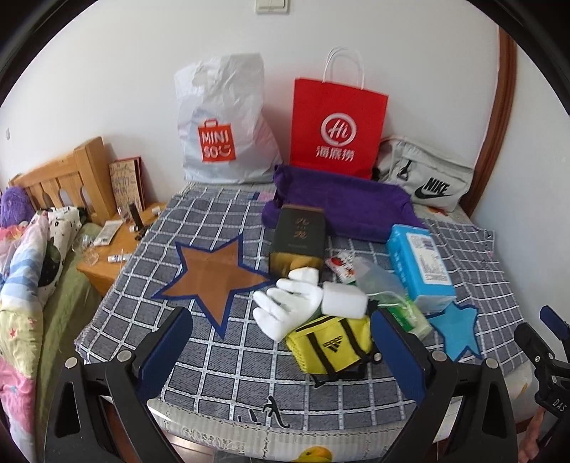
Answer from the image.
(1) If you stretched a string from the dark box at (299, 238) straight to the nightstand at (106, 249), how long would it be (metres)? Just the number.
Solution: 0.675
(2) Straight-line distance, the brown fabric star at (213, 274) to the yellow pouch at (331, 345) (metres)? Just the number.
Solution: 0.208
(3) Point (231, 256) or the yellow pouch at (331, 345), farther from camera?
Solution: point (231, 256)
(4) Tell me the distance from the viewpoint to the nightstand at (106, 249). I need it in metres. Just the number.
Solution: 0.575
(5) Is the separation between the white plush glove at (288, 303) and the camera under 0.1 metres? Yes or no?
Solution: no
(6) The brown fabric star at (213, 274) closer than point (198, 158)? Yes or no?
Solution: yes
